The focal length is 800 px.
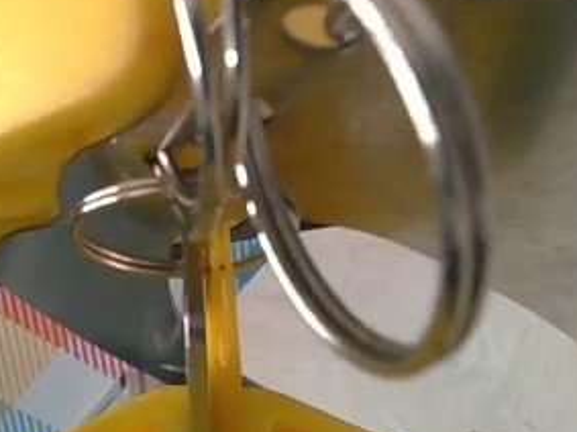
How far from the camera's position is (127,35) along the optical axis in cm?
4.8

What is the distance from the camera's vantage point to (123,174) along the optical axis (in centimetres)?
5.9

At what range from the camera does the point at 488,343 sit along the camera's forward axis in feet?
1.651

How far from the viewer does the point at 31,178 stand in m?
0.058

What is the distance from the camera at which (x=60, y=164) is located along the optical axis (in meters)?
0.056

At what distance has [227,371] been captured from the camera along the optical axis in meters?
0.079

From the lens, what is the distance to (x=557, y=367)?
1.499 feet

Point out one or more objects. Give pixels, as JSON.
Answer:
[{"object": "small ring", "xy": [117, 235]}]

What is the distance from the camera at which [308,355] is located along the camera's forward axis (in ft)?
2.084
